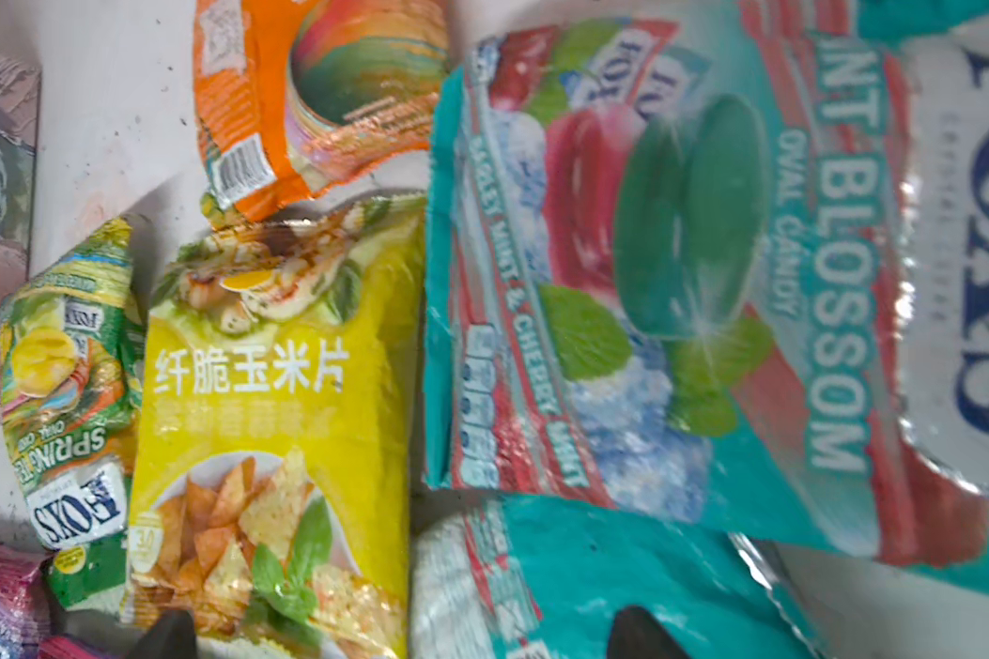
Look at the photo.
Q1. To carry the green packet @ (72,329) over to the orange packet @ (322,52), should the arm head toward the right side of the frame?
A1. yes

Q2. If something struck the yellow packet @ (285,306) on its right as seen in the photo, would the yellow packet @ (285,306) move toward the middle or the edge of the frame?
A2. the edge

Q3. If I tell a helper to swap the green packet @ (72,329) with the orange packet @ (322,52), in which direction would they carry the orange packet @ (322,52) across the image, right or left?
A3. left

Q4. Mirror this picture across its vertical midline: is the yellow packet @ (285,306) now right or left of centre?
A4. right

